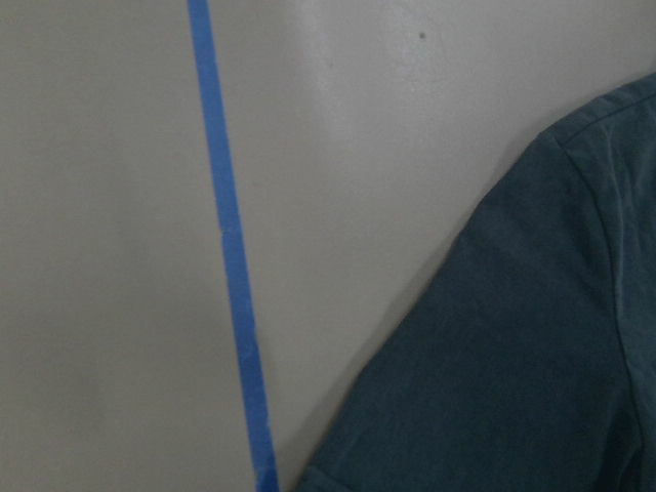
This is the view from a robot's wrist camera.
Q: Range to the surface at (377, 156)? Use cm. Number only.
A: 24.7
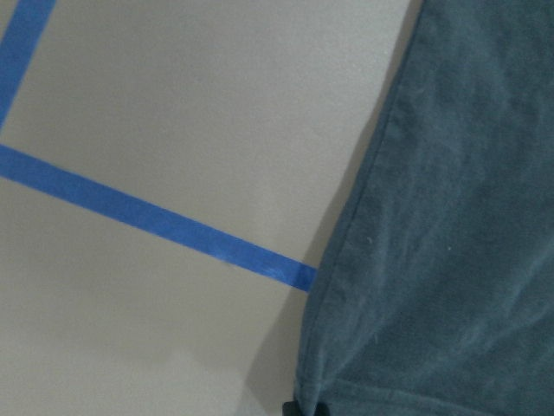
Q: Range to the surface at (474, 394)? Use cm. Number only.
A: 18.9
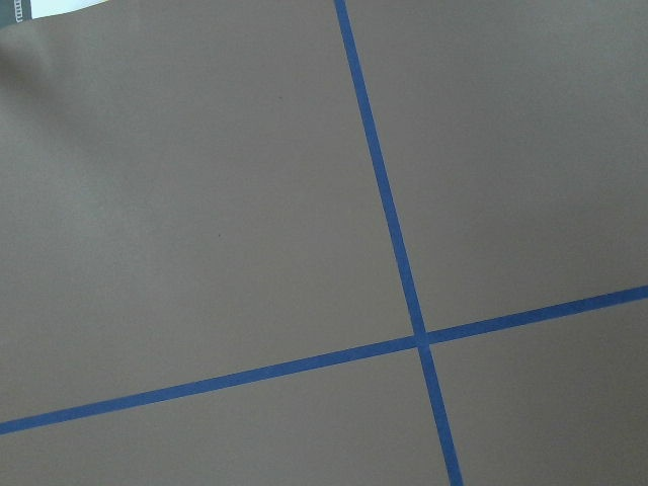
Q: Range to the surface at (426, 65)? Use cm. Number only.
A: 43.6
